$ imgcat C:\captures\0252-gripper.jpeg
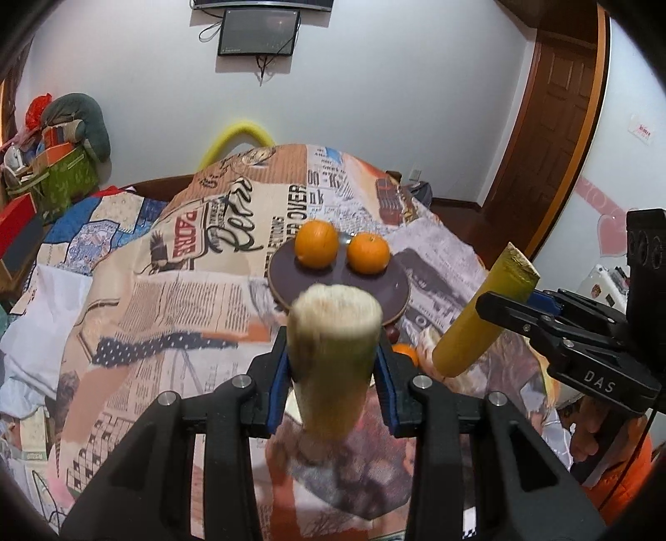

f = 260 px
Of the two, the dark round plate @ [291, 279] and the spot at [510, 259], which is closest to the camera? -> The spot at [510, 259].
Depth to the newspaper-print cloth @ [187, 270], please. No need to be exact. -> Around 303 millimetres.
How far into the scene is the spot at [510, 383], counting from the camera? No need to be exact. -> Around 269 millimetres.
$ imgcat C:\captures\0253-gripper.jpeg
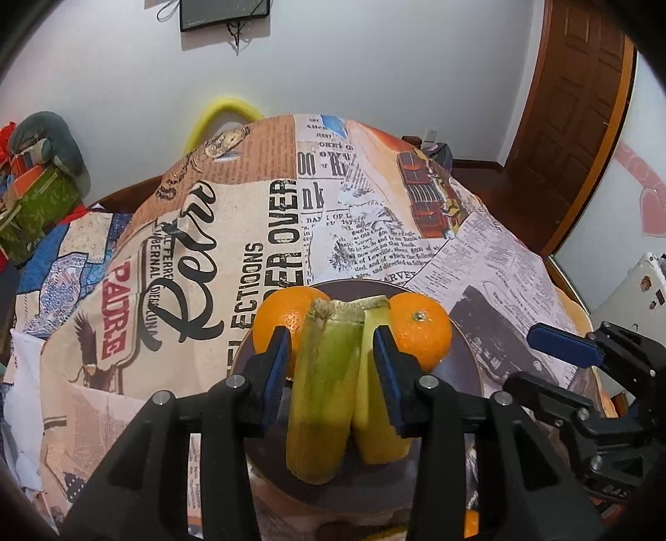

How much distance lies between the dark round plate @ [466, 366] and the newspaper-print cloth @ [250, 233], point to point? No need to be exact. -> Around 292 millimetres.
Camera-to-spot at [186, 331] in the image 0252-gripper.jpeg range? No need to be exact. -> Around 237 millimetres.
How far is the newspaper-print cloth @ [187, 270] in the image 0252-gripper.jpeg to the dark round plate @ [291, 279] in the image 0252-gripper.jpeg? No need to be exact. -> Around 143 millimetres.
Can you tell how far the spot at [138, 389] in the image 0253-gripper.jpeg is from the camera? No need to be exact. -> Around 148 millimetres.
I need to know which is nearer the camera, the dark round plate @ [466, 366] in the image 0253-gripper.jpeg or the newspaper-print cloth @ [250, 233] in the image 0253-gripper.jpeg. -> The dark round plate.
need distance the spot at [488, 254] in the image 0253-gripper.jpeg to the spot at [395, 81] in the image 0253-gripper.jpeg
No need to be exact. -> Around 1327 millimetres.
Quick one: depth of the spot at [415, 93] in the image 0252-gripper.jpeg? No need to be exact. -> Around 1344 millimetres.
